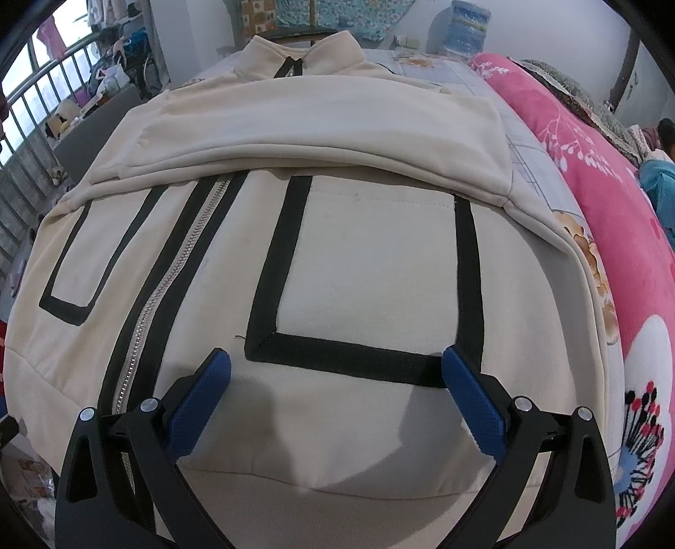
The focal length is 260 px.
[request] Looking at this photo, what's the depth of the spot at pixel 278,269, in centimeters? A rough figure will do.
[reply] 13 cm.
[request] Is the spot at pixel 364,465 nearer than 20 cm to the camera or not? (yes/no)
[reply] Yes.
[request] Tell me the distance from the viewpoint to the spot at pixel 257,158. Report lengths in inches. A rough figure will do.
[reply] 6 in.
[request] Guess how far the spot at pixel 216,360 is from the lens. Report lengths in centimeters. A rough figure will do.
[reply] 10 cm.
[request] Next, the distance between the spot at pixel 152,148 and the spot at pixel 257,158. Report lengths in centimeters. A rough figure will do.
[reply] 13 cm.
